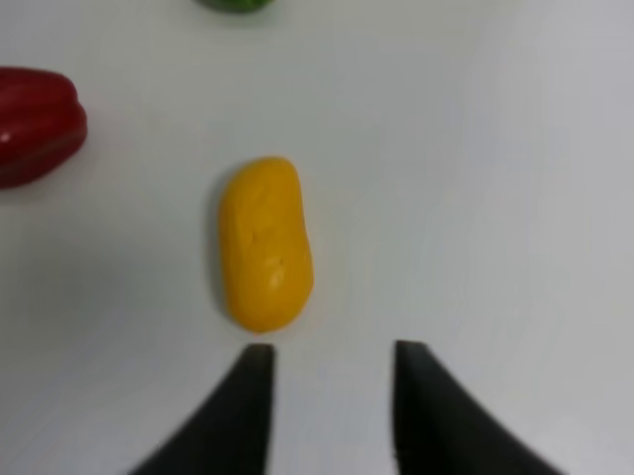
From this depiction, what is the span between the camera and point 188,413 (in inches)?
15.47

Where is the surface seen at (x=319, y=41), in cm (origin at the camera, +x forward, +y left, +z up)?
(47.3, -0.4, 15.8)

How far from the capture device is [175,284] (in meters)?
0.41

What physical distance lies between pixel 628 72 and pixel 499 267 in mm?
194

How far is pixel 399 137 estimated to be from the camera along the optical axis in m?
0.45

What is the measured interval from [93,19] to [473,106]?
0.30 m

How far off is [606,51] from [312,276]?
299mm

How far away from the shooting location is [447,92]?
1.515 feet

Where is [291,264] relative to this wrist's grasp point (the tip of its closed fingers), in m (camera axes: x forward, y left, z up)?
(0.257, 0.019, 0.016)

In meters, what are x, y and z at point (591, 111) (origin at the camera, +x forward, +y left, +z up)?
(0.459, -0.211, 0.099)

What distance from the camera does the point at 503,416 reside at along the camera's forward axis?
1.297 feet

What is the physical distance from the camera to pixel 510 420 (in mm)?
395

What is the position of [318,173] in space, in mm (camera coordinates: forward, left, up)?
(440, -3, 50)

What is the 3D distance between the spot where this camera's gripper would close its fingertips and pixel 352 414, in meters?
0.29

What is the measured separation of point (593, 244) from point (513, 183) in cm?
7.0

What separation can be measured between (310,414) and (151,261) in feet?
0.50

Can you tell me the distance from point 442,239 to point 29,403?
29.9cm

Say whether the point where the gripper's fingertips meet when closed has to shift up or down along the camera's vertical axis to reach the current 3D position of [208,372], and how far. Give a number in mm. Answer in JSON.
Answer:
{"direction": "down", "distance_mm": 57}

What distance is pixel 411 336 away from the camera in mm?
408

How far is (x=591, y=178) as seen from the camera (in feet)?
1.46

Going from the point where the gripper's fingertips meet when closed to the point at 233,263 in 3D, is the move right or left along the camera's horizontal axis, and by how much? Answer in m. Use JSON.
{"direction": "left", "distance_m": 0.056}

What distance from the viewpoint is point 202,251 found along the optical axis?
0.42m
